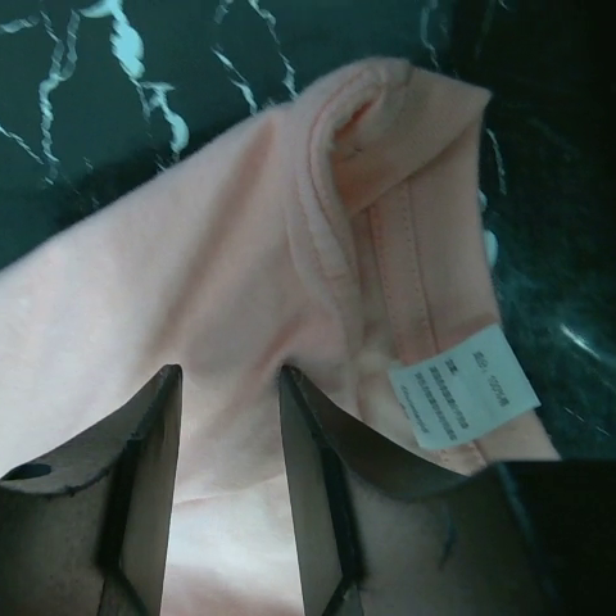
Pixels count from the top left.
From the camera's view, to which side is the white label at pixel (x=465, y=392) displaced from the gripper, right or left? Right.
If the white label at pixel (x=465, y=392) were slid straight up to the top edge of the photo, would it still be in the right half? Yes.
